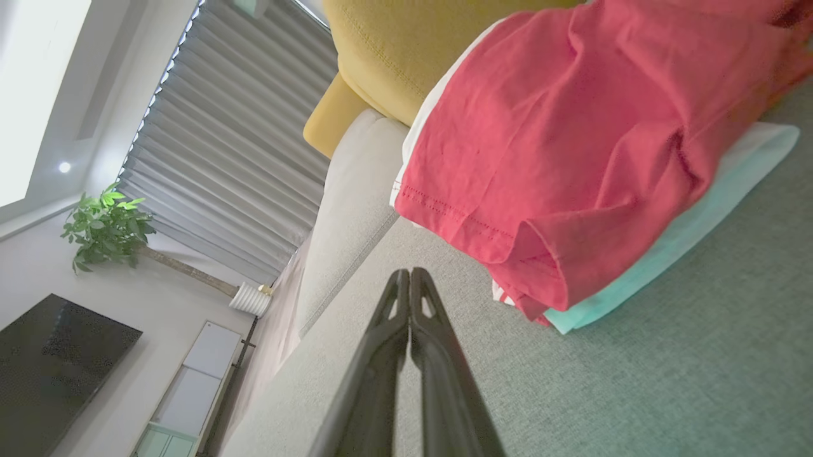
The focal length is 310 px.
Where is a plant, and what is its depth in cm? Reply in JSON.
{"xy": [105, 226], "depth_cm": 278.6}
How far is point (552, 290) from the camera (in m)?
0.13
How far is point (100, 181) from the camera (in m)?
3.19
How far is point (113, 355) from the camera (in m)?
2.31
